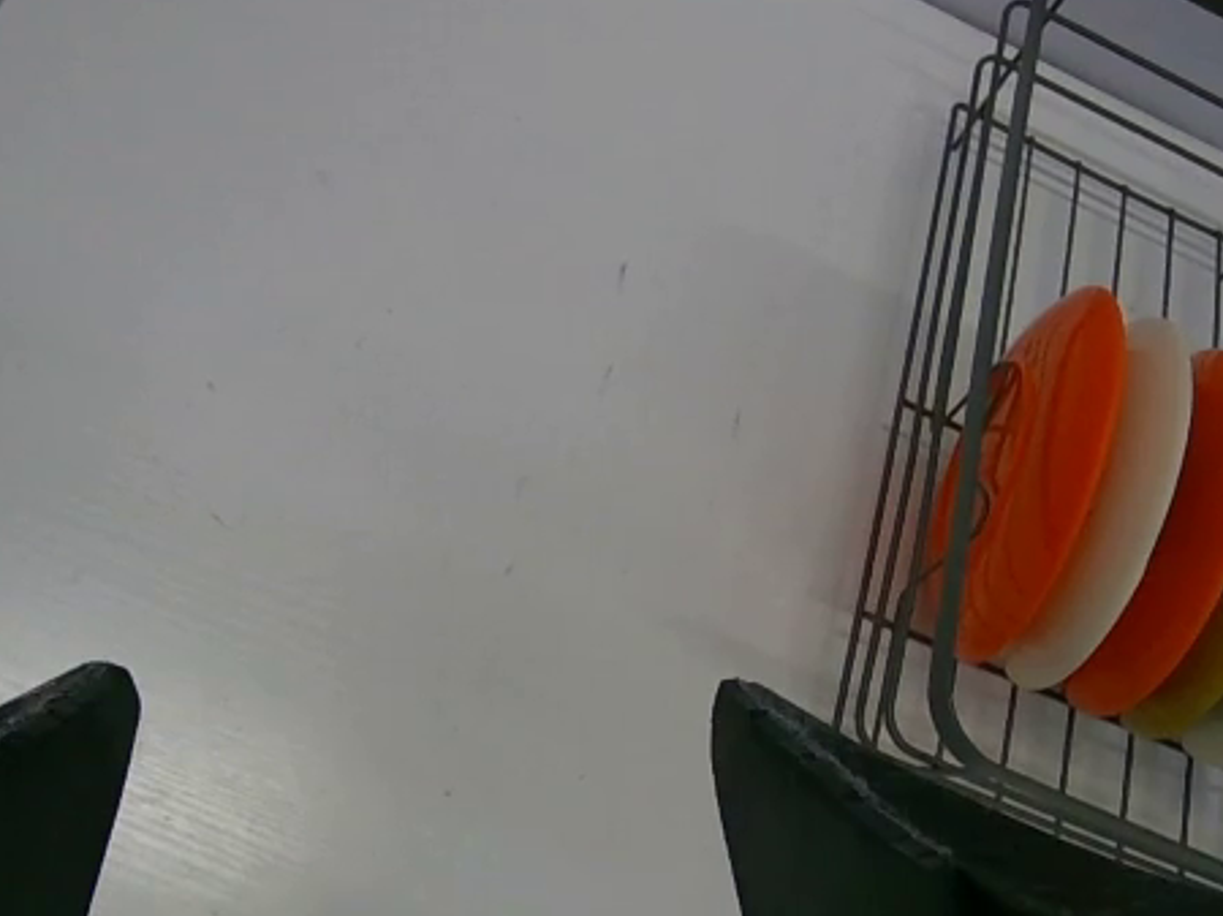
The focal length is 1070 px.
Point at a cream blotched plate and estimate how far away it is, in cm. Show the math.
Position in the image: (1140, 485)
Edges: (1046, 687), (1181, 331)
Size in the image = sqrt((1181 - 1046)^2 + (687 - 331)^2) = 381 px
Real size: about 13.6 cm
Depth = focal length * real size / size in the image = 1070 * 13.6 / 381 = 38.2 cm
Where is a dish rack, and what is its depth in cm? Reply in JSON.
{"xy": [1036, 213], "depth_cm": 56.5}
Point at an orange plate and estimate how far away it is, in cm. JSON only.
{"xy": [1161, 621], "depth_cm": 36.8}
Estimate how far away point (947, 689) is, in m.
0.359
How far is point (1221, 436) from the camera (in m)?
0.366
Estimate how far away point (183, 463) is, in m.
0.413
